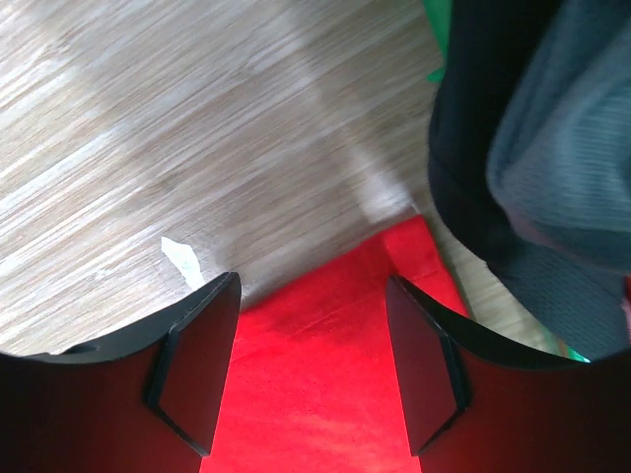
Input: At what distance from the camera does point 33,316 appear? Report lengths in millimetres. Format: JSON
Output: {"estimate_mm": 156}
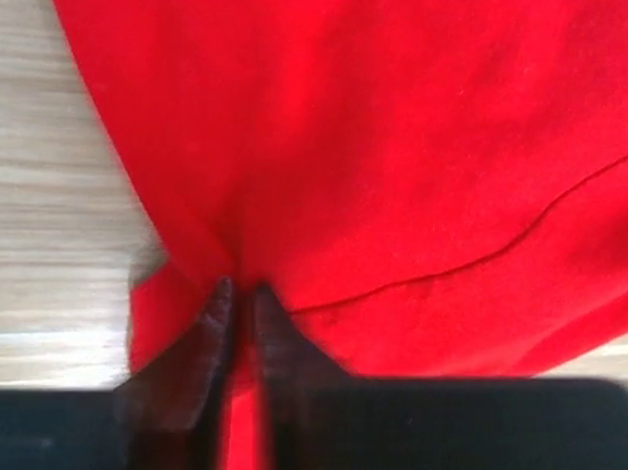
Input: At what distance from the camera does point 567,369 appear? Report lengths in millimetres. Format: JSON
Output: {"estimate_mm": 249}
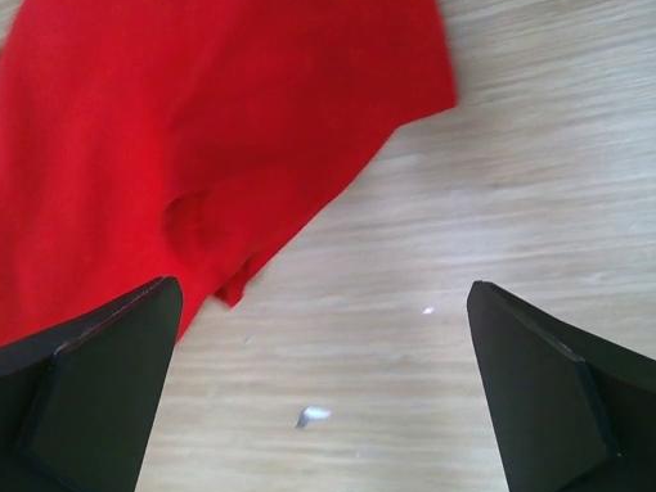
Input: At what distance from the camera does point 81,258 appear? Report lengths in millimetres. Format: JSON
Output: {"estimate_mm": 300}
